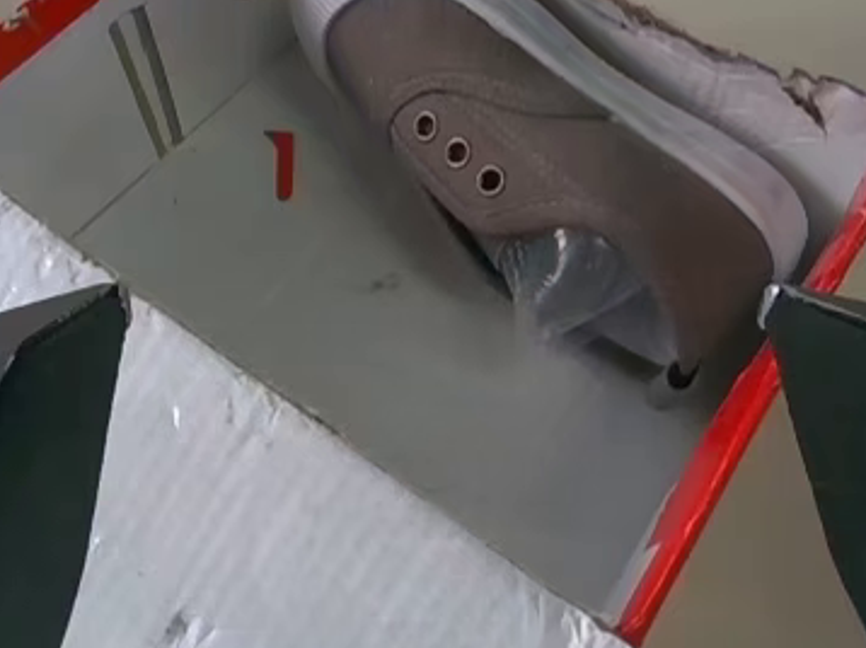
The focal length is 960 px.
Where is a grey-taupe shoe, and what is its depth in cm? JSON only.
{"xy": [637, 221], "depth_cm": 22.7}
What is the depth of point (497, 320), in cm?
27.8
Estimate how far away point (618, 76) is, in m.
0.246
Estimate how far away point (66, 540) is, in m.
0.087
